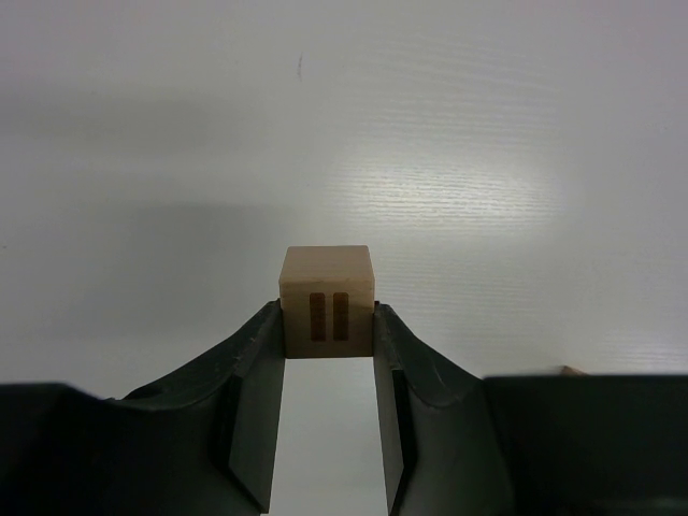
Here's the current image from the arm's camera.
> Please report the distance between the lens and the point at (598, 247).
0.304 meters
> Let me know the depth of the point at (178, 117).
0.254 meters
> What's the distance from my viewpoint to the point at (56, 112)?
0.245 meters
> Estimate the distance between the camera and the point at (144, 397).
0.068 meters
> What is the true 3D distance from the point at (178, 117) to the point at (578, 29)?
0.262 meters
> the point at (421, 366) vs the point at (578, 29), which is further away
the point at (578, 29)
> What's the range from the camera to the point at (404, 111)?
0.269 meters
